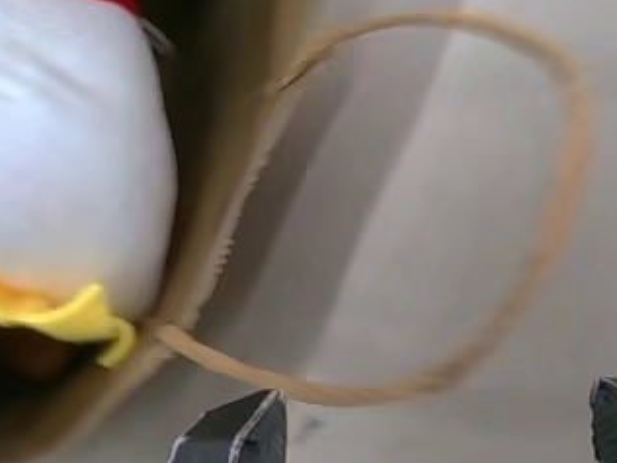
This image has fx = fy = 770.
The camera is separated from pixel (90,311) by 7.2 in.
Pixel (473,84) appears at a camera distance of 8.1 in.
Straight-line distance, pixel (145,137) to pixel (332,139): 2.2 in.
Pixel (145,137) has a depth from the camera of 7.9 in.
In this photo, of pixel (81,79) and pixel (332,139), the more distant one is pixel (332,139).
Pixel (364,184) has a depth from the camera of 8.4 in.
